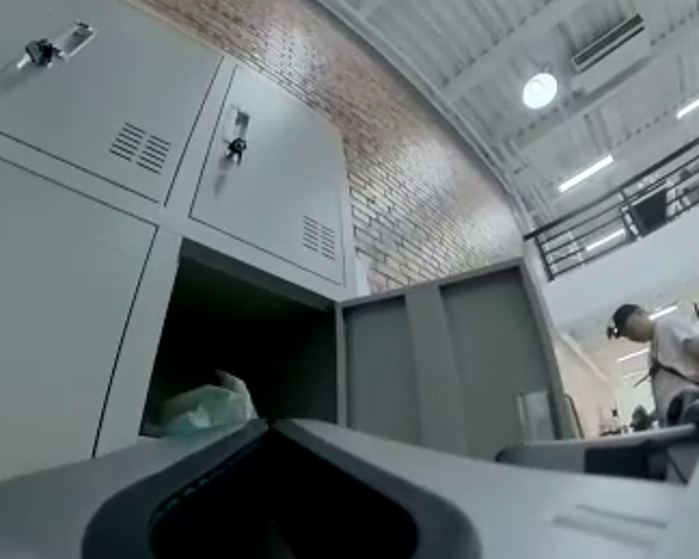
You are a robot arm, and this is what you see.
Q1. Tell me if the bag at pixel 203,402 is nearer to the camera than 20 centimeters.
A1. no

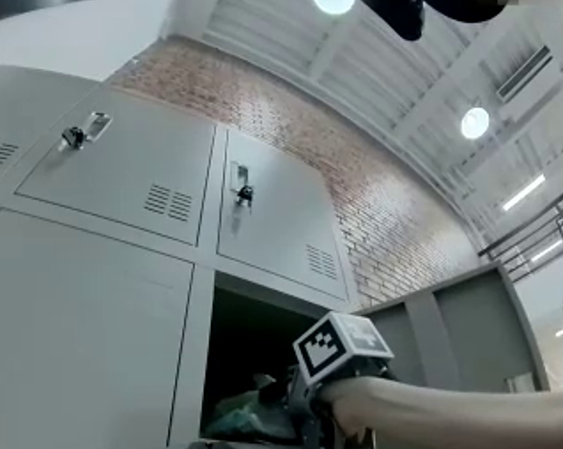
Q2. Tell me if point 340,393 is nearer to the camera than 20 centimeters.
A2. no

